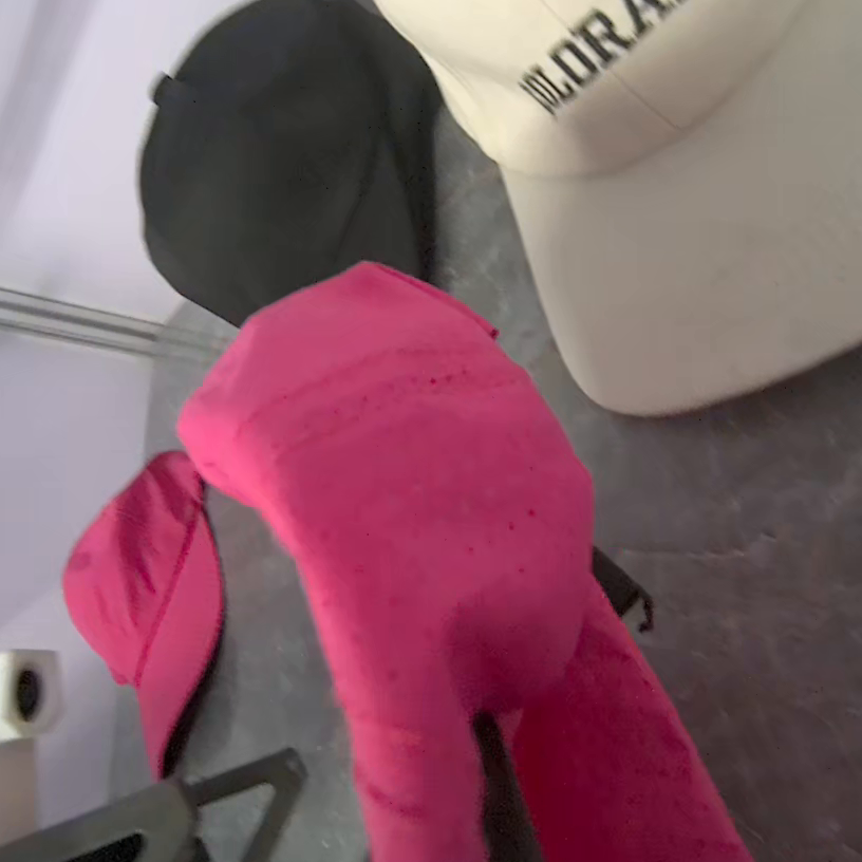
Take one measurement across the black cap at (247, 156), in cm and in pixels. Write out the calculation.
Physical size: about 14.9 cm
Opposite edges: (142, 153), (431, 163)
Size in pixels = sqrt((431 - 142)^2 + (163 - 153)^2) = 289 px
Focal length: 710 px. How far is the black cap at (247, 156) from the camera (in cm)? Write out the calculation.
Distance = focal length * physical size / size in pixels = 710 * 14.9 / 289 = 36.6 cm
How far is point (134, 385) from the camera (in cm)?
80.2
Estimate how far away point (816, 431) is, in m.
0.200
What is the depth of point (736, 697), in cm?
20.3
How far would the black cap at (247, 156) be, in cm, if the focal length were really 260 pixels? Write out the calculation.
Distance = focal length * physical size / size in pixels = 260 * 14.9 / 289 = 13.4 cm
